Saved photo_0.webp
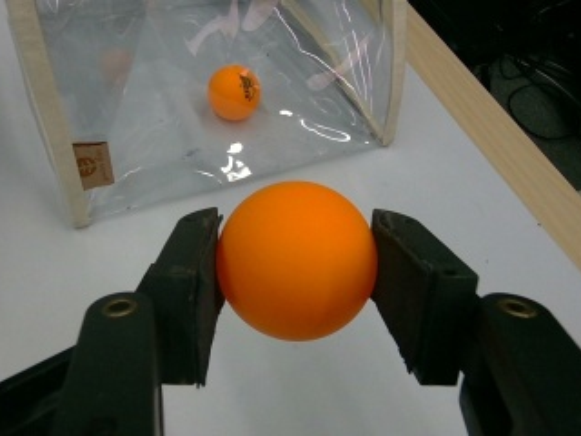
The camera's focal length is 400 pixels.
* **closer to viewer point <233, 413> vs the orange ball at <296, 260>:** orange ball at <296, 260>
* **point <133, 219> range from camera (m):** 0.249
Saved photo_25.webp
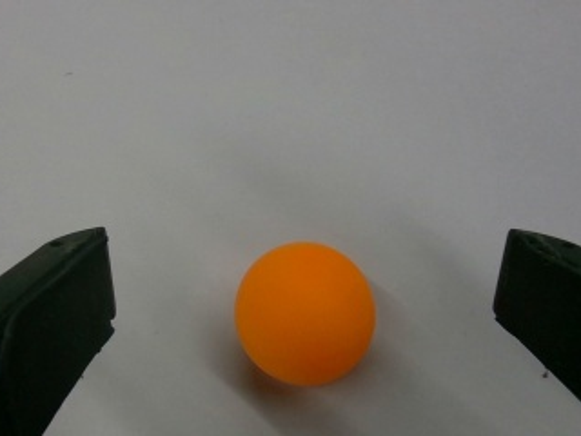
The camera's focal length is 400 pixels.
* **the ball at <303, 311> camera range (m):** 0.103
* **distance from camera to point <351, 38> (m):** 0.200
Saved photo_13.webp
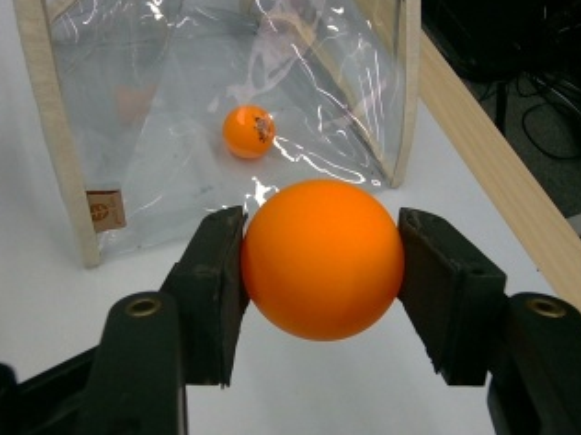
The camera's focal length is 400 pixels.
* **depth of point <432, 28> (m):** 1.564
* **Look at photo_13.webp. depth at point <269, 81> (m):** 0.367
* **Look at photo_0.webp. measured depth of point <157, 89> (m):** 0.306
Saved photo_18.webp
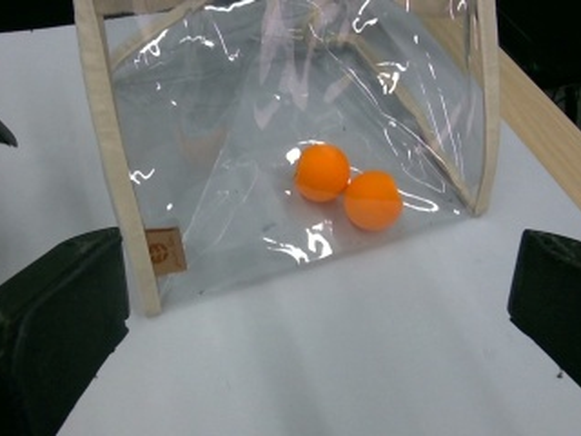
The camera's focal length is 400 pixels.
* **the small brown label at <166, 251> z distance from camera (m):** 0.212
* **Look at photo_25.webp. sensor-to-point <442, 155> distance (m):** 0.170
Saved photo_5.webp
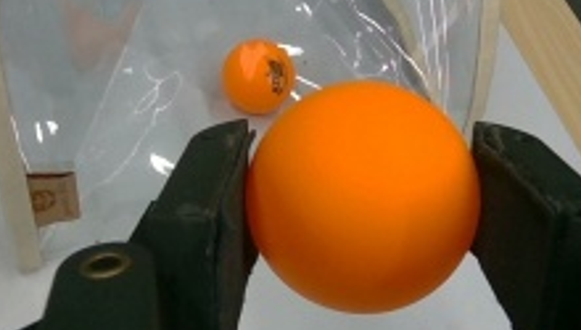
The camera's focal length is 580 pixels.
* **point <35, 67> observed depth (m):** 0.309
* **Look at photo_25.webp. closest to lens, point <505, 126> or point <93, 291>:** point <93, 291>
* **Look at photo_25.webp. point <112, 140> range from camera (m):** 0.161
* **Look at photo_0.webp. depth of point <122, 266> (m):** 0.233
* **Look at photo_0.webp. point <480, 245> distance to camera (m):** 0.309
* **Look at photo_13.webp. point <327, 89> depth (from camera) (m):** 0.381
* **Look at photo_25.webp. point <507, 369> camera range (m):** 0.131
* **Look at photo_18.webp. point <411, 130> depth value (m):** 0.338
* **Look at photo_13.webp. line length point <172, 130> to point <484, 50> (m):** 1.529
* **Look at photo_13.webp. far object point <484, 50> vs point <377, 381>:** point <484, 50>
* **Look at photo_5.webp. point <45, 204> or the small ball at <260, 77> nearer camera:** point <45, 204>
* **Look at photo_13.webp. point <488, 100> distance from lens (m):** 1.505
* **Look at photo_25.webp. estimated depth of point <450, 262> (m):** 0.147
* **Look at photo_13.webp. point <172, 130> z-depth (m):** 0.315
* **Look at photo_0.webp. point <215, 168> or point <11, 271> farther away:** point <215, 168>
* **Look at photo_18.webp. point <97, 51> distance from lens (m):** 0.153
